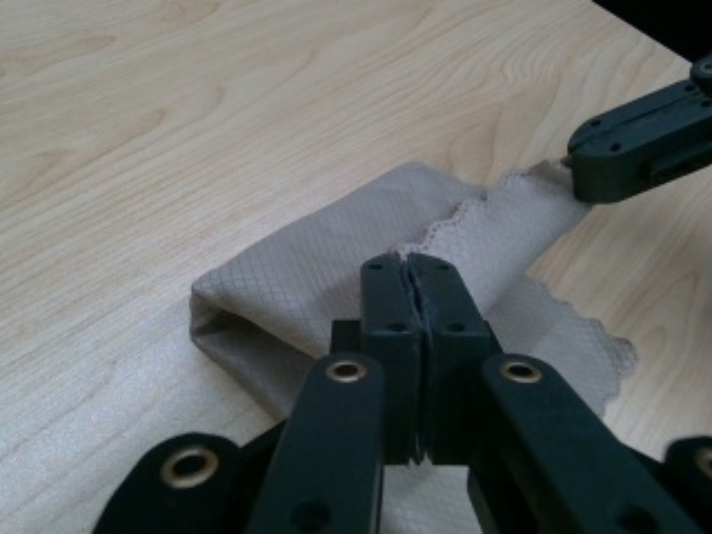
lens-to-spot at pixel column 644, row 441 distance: 0.18 meters
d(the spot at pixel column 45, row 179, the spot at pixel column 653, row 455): 0.26 meters
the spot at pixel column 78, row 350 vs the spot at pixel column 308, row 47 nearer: the spot at pixel column 78, row 350
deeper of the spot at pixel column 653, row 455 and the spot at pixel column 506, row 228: the spot at pixel column 653, row 455
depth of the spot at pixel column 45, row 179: 0.19 meters
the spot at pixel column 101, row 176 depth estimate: 0.19 meters
